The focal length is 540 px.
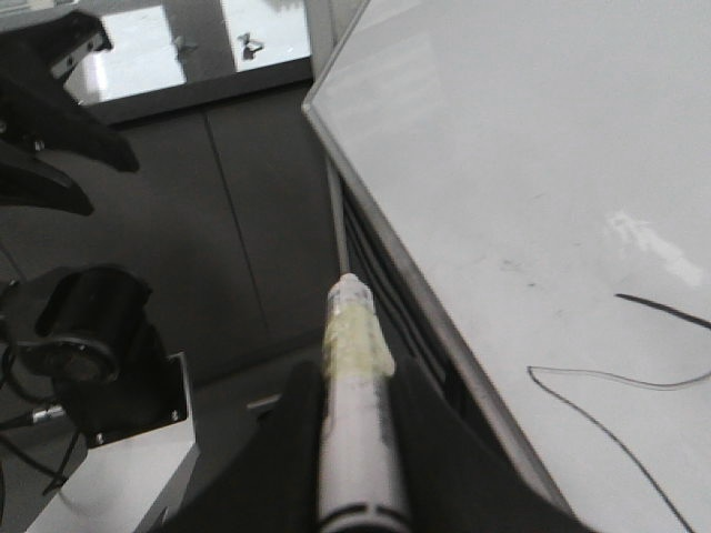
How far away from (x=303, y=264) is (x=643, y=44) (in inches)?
37.21

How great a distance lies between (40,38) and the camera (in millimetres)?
262

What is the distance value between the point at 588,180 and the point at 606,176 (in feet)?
0.045

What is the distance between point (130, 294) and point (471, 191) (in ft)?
1.017

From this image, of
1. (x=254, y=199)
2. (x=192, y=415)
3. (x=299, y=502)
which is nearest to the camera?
(x=299, y=502)

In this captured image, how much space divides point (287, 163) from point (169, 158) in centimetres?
21.8

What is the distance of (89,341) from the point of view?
41.2 centimetres

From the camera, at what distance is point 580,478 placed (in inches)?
13.78

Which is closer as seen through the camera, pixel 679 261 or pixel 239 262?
pixel 679 261

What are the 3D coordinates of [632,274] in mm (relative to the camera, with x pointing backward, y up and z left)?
(-359, -13, -178)

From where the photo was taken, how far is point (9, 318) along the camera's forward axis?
16.62 inches

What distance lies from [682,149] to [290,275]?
3.260ft

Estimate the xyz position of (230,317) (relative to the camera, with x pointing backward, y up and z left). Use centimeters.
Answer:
(-128.6, -14.7, 30.6)

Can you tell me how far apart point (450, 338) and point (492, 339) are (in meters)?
0.045

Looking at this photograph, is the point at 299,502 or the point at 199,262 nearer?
the point at 299,502

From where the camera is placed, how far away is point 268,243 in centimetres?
118.1

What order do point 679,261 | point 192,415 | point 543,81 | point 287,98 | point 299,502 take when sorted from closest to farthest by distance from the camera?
point 299,502
point 679,261
point 543,81
point 192,415
point 287,98

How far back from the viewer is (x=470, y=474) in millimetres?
73

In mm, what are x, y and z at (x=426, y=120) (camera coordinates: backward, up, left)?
(-576, 142, -70)

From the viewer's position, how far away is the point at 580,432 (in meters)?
0.359

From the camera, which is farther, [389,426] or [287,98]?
[287,98]

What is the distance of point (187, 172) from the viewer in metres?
1.001

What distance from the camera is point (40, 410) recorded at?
19.57 inches
